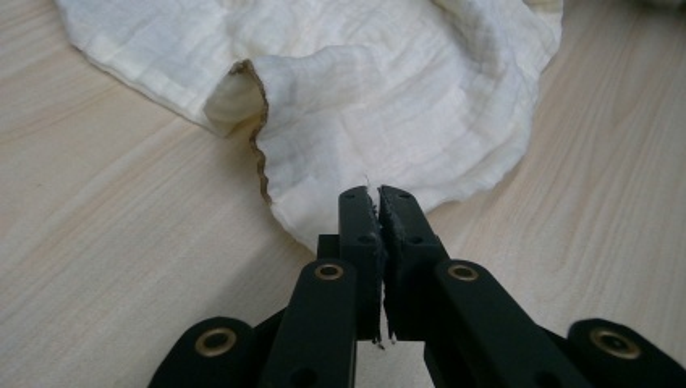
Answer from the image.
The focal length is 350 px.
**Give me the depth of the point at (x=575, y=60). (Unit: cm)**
about 21.0 cm

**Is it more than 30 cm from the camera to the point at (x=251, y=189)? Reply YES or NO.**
NO

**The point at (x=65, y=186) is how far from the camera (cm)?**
about 12.6 cm

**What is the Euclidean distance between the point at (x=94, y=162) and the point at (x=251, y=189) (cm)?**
about 6.0 cm

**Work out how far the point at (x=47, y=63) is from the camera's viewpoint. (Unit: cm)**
about 14.6 cm

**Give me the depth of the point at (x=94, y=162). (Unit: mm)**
about 132 mm

